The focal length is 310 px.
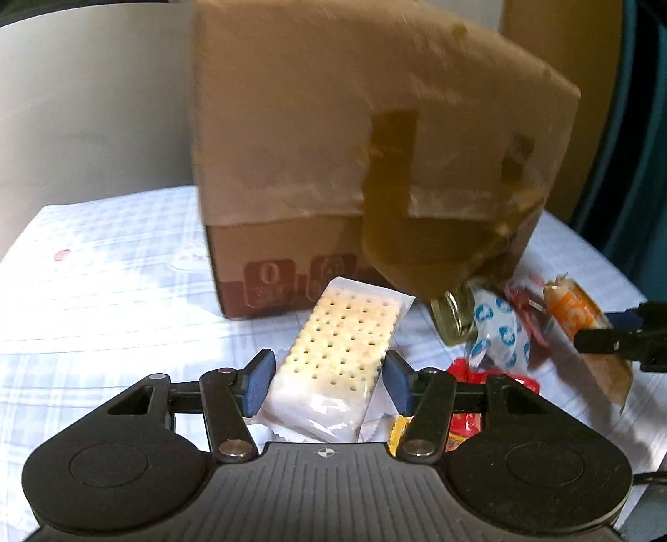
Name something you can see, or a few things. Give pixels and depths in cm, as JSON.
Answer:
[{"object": "cracker pack", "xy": [334, 359], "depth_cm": 14.0}]

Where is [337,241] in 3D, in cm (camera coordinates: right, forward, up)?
(0.7, 19.2, 2.4)

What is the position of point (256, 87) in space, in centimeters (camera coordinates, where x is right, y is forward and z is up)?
(-3.2, 11.9, 8.7)

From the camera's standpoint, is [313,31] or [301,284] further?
[301,284]

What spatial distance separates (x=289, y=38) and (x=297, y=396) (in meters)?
0.158

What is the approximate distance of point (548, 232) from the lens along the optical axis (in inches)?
15.58

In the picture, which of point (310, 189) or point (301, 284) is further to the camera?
point (301, 284)

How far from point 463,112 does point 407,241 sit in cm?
8.9

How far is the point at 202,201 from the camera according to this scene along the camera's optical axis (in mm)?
152

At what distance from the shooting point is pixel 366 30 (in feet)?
0.361

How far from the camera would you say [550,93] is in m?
0.147

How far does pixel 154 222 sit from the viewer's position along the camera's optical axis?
0.326m

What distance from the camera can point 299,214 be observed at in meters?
0.172

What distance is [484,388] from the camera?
0.085 metres

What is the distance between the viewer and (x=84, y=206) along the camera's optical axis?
35.5 centimetres

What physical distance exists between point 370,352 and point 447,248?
0.101 meters

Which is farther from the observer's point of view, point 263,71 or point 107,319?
point 107,319

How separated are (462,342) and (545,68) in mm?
216
